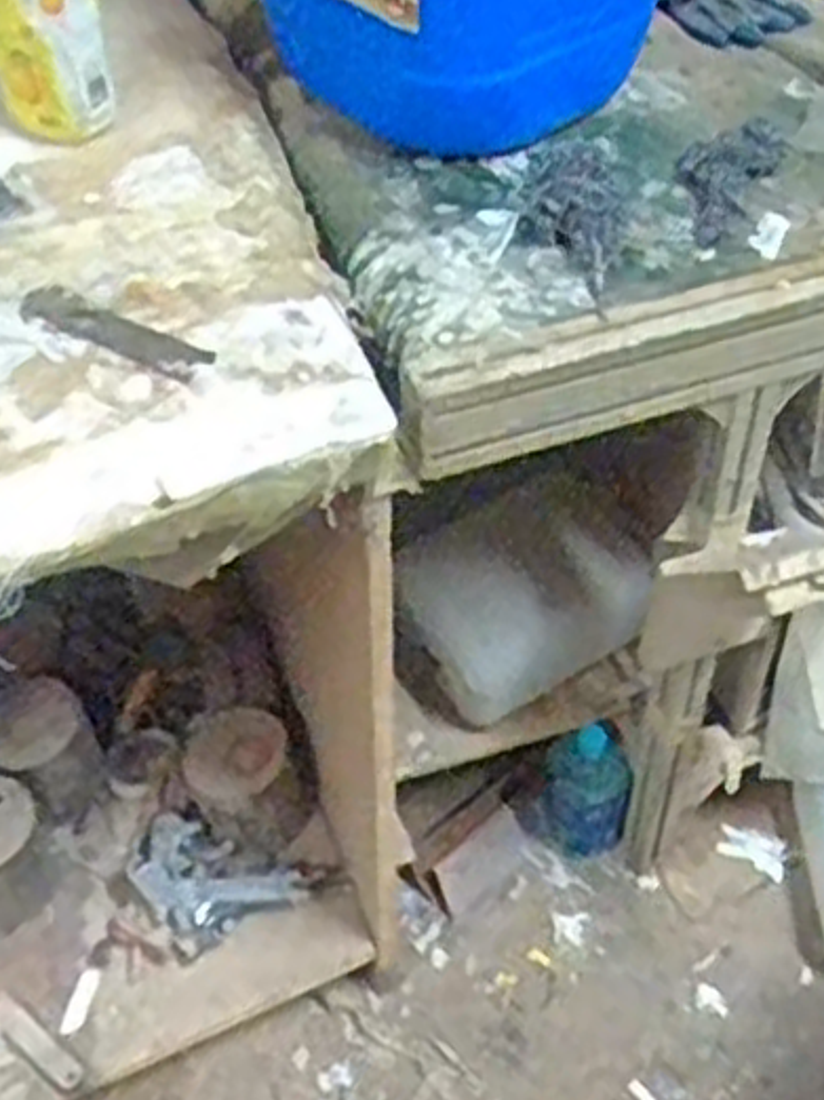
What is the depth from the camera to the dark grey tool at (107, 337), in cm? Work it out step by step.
Edge pixels: (26, 295), (202, 366)
Actual size across the line of sight ~ 12.8 cm
Apparent size = sqrt((202 - 26)**2 + (366 - 295)**2) = 190 px
Focal length ~ 1350 px
Depth = focal length * actual size / apparent size = 1350 * 12.8 / 190 = 90.9 cm
